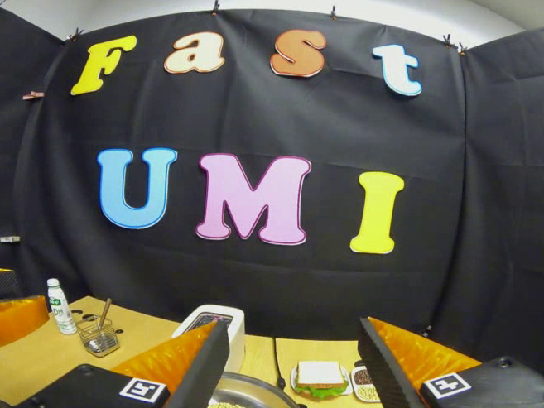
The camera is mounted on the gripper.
Pick the nearer of the sandwich at 320,378 and the surface at 215,240. Answer in a sentence. The sandwich at 320,378 is closer.
Distance of the surface at 348,13 from the lens (m)? Answer in a sentence. The surface at 348,13 sits about 0.898 m away.
Which one is more distant from the lens: the surface at 217,330 or the surface at 451,177? Tell me briefly. The surface at 451,177.
does the surface at 122,131 sit further than 0.34 m away from the lens
True or false? True.
Can you estimate how far the sandwich at 320,378 is from the surface at 242,31 (m)? Tell me briefly. Around 1.307 m, point to point.
Give an estimate of the distance between the surface at 217,330 and the surface at 122,131. [m] Tell me briefly. Looks like 0.965 m.
The surface at 451,177 and the surface at 215,240: distance (m)? Answer in a sentence. It's about 0.897 m.
How much distance separates the camera from the surface at 242,31 (m)? Answer in a sentence. I'd say 0.867 m.
